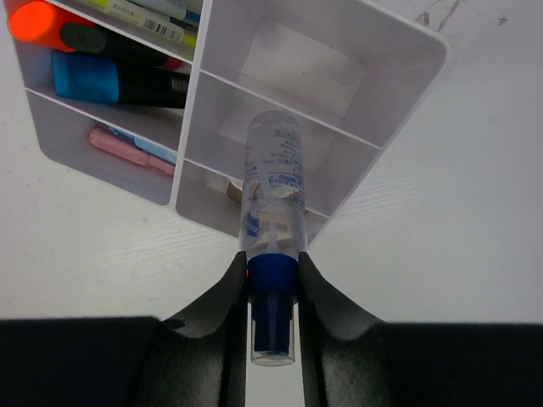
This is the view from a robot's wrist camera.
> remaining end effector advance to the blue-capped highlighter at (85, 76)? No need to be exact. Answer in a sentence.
Ignoring sideways offset, the blue-capped highlighter at (85, 76) is ahead of the fingertips along the gripper's axis by 100 mm.
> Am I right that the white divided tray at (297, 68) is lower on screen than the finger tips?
No.
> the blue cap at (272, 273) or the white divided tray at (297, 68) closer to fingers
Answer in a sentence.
Of the blue cap at (272, 273) and the white divided tray at (297, 68), the one with less distance to the fingertips is the blue cap.
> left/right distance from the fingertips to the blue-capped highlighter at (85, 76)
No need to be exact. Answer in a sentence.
Seen from the wrist camera, the blue-capped highlighter at (85, 76) is offset from the fingertips by 111 mm to the left.
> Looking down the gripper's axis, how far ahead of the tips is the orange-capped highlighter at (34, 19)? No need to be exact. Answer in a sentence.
The along-axis distance from the fingertips to the orange-capped highlighter at (34, 19) works out to 84 mm.
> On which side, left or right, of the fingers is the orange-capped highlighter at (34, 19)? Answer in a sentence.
Relative to the gripper, the orange-capped highlighter at (34, 19) is on the left.
